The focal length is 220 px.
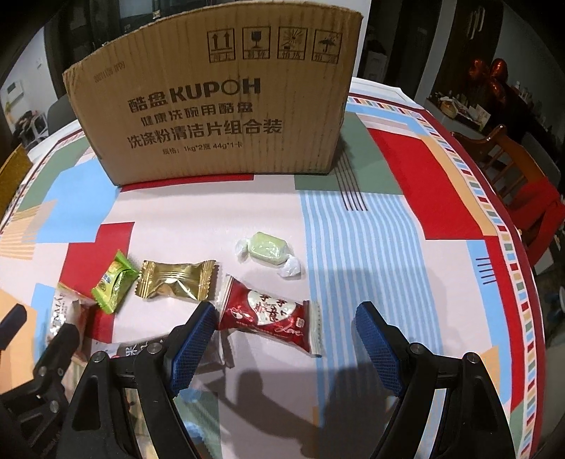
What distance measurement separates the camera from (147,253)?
5.72 inches

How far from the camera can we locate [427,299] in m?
0.14

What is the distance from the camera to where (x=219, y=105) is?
0.412ft

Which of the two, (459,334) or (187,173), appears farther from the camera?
(187,173)

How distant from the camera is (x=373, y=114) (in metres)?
0.29

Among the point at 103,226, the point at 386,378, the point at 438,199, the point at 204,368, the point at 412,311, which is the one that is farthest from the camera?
the point at 438,199

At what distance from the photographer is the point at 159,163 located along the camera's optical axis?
166 millimetres

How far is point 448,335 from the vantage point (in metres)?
0.12

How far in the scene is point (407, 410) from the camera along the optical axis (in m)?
0.04

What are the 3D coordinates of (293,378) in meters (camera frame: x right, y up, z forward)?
(0.005, -0.079, 0.110)

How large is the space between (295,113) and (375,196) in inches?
4.12

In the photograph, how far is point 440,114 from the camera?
1.37 meters

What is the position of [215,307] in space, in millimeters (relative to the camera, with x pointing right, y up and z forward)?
(-44, -41, 130)

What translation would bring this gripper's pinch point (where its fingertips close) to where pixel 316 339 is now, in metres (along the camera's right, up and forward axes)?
(0.017, -0.019, -0.012)

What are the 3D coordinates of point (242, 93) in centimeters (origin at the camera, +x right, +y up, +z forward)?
(-2.9, 10.1, 12.0)

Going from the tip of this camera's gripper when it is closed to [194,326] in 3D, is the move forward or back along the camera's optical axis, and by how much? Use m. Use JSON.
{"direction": "back", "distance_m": 0.041}

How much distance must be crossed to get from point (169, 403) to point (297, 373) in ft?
0.28

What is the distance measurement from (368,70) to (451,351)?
11.611ft

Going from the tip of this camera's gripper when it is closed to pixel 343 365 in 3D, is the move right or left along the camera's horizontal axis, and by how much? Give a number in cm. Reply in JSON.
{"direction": "right", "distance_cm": 3.4}

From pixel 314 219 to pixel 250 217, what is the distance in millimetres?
50

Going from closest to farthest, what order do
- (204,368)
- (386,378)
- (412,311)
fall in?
(386,378), (204,368), (412,311)

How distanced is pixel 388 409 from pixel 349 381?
0.121 feet

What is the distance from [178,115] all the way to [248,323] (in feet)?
0.49

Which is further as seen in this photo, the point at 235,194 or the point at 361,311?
the point at 235,194

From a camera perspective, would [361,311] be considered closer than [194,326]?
No

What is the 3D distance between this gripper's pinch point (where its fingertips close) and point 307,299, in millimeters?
15

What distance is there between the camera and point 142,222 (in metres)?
0.16
